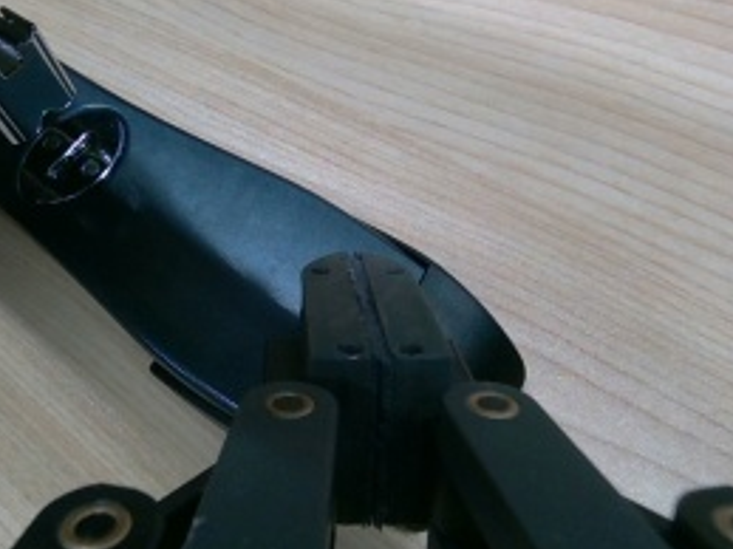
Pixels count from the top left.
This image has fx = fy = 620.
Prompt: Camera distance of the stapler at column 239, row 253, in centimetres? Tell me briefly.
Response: 12.1 cm or so.

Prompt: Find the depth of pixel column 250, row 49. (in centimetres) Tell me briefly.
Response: About 16.9 cm from the camera.

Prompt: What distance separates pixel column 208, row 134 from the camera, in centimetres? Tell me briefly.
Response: Somewhere near 15.6 cm.

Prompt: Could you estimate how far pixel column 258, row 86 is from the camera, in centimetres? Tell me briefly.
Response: 16.3 cm, roughly.

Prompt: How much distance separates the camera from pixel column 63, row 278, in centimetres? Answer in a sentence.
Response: The camera is 13.9 cm from pixel column 63, row 278.

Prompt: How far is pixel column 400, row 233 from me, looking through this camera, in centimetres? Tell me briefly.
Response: 14.1 cm, roughly.

